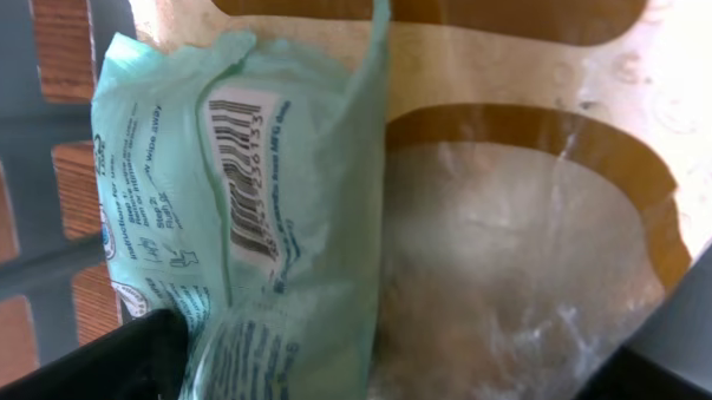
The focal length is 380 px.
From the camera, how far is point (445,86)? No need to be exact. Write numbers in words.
five centimetres
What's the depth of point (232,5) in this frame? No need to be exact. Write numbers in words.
seven centimetres
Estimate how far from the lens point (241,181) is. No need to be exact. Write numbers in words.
six centimetres
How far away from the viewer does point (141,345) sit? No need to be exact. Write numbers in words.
eight centimetres
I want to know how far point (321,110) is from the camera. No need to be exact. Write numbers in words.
five centimetres
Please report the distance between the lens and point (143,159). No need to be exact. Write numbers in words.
seven centimetres
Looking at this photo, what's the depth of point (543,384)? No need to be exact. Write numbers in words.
six centimetres
